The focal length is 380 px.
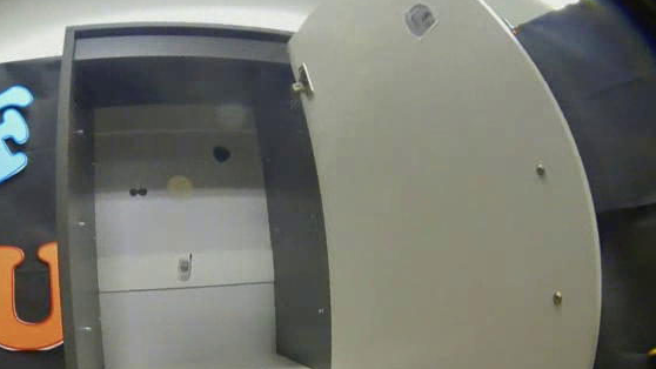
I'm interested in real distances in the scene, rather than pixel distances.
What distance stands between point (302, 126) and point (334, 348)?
35.7cm

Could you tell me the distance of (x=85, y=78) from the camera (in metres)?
0.483

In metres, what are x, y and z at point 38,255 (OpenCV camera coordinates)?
(-0.603, 0.146, 0.606)

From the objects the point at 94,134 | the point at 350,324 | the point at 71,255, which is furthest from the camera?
the point at 94,134

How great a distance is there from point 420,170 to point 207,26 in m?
0.397

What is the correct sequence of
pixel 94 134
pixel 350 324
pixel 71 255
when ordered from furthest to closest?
pixel 94 134
pixel 350 324
pixel 71 255

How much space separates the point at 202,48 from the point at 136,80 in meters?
0.129

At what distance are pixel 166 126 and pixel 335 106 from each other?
0.349 m

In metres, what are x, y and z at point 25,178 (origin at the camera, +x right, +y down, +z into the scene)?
(-0.673, -0.060, 0.665)

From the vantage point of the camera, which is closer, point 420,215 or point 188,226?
point 420,215

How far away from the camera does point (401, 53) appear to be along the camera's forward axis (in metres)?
0.380

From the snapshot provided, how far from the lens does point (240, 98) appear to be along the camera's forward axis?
703 millimetres

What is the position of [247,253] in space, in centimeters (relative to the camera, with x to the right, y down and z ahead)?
(-14.3, 13.9, 64.9)

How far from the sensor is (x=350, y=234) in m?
0.458

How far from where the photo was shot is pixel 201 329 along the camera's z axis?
0.570 m

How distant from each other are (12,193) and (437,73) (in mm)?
867

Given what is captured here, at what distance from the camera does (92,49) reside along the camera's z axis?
437 millimetres

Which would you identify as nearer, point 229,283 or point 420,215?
point 420,215

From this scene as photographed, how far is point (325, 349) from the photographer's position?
1.562 ft

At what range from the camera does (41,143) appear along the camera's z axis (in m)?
0.717

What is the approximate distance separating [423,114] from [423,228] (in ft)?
0.400

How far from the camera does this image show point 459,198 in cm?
32.3

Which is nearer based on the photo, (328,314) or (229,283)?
(328,314)
